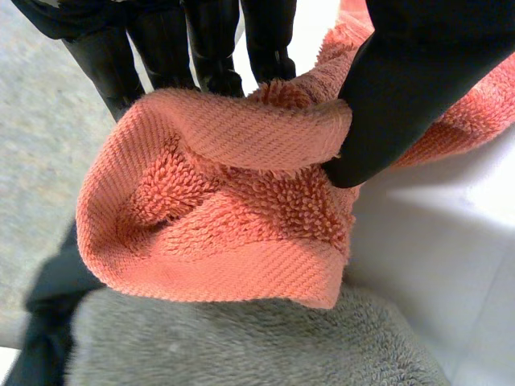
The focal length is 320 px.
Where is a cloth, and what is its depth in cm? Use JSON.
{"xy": [134, 341], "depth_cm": 14.6}
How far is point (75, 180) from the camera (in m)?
0.522
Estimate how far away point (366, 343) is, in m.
0.127
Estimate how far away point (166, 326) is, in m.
0.146
